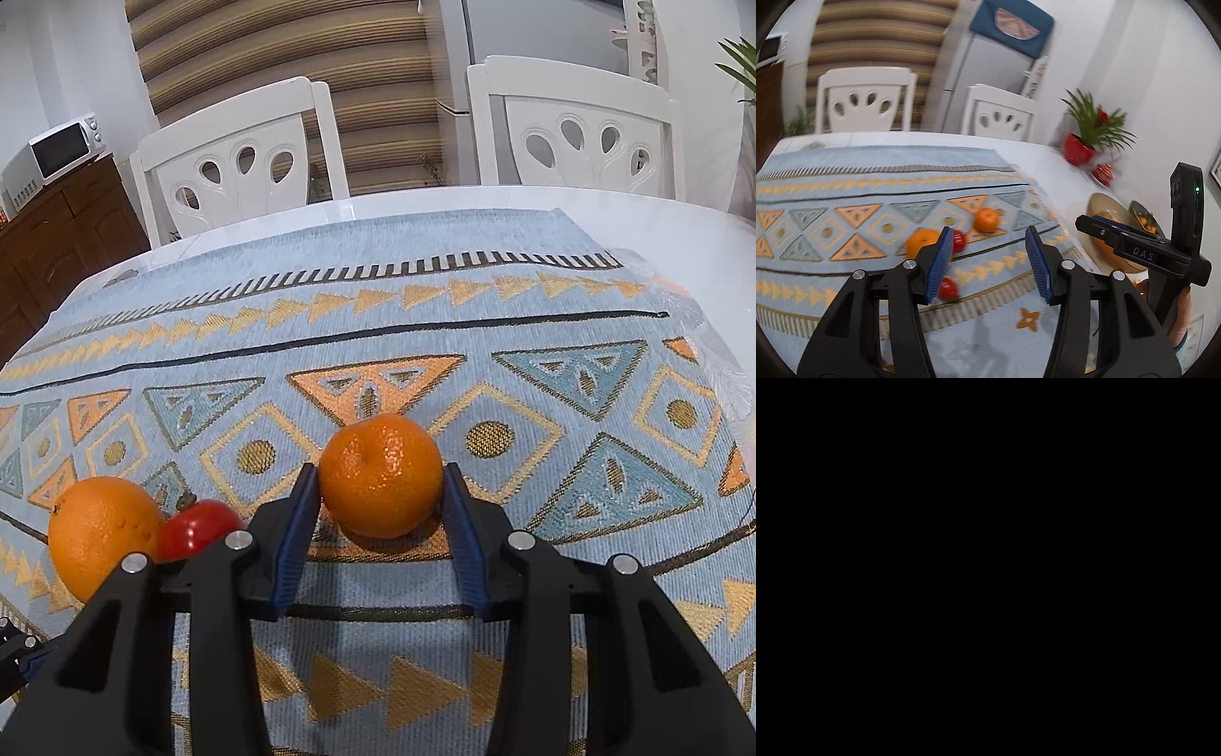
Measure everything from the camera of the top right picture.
Can you estimate how wide the small tangerine @ column 986, row 219 actually is? No need to be exact. Answer in a sentence.
It measures about 43 mm.

Guess how far the patterned blue cloth @ column 843, row 174 is from the lens. No need to be exact. Tell me briefly.
Maybe 256 mm.

Depth of the small tangerine @ column 986, row 219 from the viewer? No need to be exact. Tell me briefly.
Roughly 284 mm.

